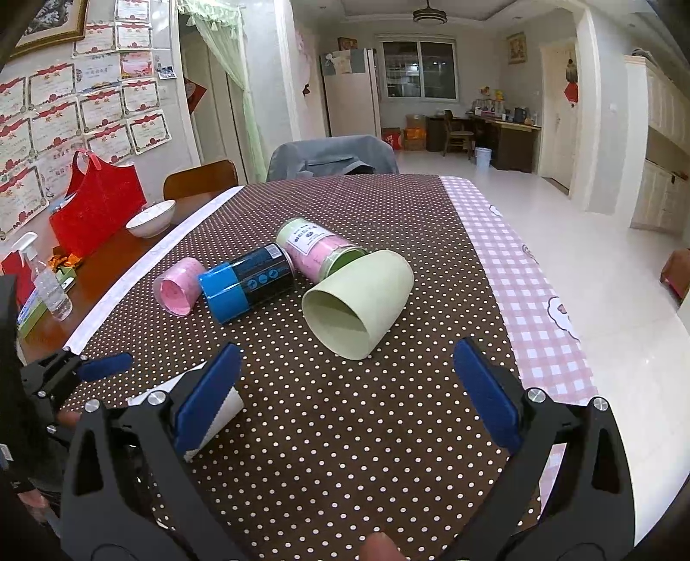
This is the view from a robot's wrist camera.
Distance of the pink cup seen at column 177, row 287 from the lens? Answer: 32.2cm
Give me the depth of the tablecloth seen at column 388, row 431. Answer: 18.4cm
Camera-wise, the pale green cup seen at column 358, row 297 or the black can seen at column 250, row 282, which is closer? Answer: the pale green cup
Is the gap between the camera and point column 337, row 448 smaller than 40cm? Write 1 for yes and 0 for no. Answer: 1
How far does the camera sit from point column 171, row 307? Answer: 32.4cm
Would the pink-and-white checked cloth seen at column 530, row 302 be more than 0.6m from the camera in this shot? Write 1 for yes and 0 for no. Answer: 0
